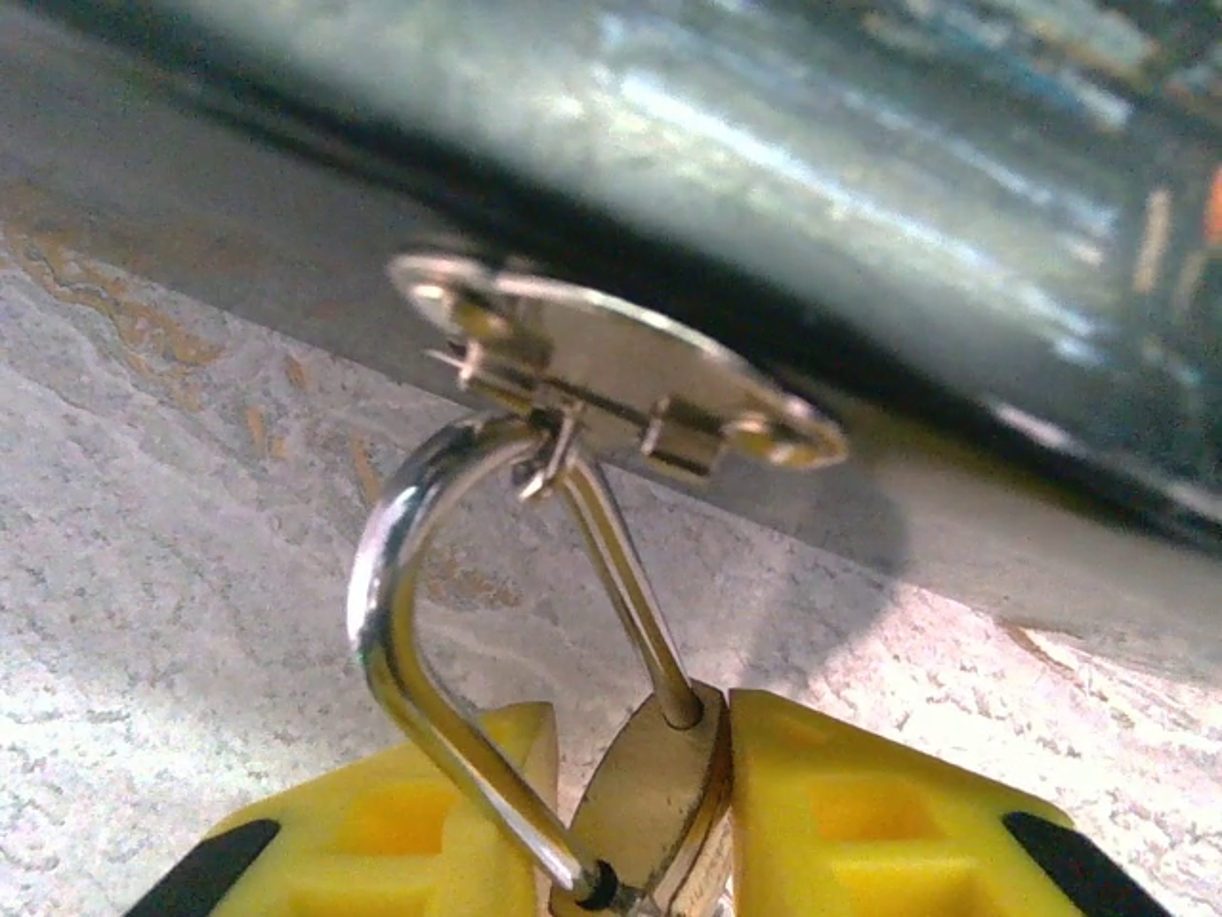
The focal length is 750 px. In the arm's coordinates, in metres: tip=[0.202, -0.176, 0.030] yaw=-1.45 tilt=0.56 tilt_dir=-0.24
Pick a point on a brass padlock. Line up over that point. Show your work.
Brass padlock: at (642, 849)
Going straight down, the gripper lands at: (630, 741)
Error right in the image ~ -0.002 m
Error up in the image ~ -0.008 m
Image right, in the arm's axes = (cos(yaw), sin(yaw)) = (cos(-1.45), sin(-1.45)) = (0.121, -0.993)
Image up, in the arm's axes = (-sin(yaw), cos(yaw)) = (0.993, 0.121)
Move = error right * image right + error up * image up = -0.002 * (0.121, -0.993) + (-0.008) * (0.993, 0.121) = (-0.008, 0.001) m
Goal = tip + move = (0.202, -0.176) + (-0.008, 0.001) = (0.194, -0.175) m
Length of the move = sqrt((-0.008)**2 + 0.001**2) = 0.008 m
Lined up before the move (within 0.02 m)? 0.008 < 0.02, so yes
